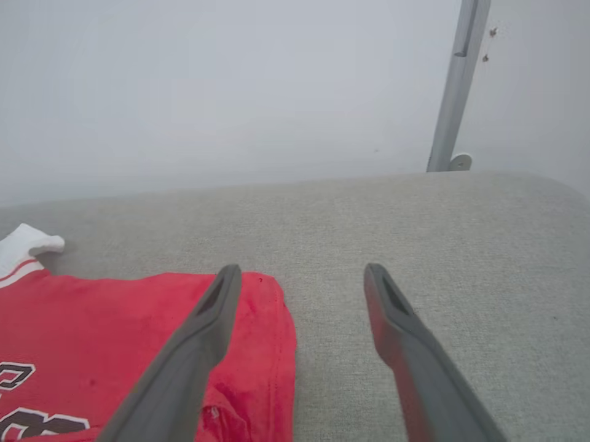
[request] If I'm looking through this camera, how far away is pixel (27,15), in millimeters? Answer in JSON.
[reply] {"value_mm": 431}
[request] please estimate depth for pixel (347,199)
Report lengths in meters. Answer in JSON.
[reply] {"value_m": 0.371}
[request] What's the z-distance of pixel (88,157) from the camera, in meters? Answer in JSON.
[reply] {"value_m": 0.586}
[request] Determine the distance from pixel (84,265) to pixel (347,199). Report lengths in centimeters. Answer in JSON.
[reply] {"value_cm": 30.9}
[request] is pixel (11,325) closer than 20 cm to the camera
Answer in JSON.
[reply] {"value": false}
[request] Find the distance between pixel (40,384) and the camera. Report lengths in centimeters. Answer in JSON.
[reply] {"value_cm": 23.2}
